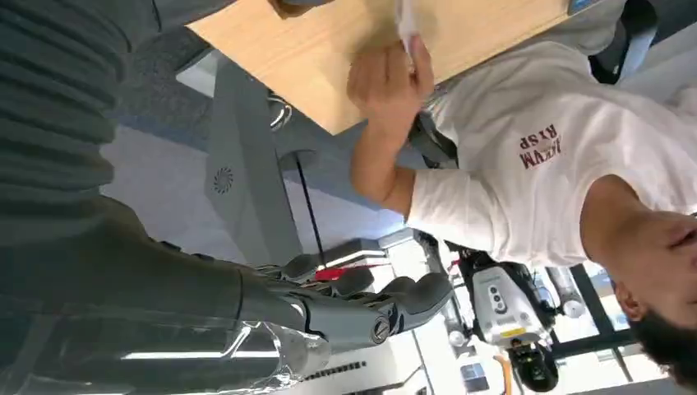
### Okay, how far behind the surface at <363, 78> does the surface at <466, 197> sit?
About 195 millimetres

### What's the 3D distance the surface at <619, 323> to the surface at <657, 157>?
About 5848 millimetres

### From this vantage point, how far off is the surface at <530, 345>?
About 1812 millimetres

### Depth estimate for the surface at <371, 367>, please.
About 5314 millimetres

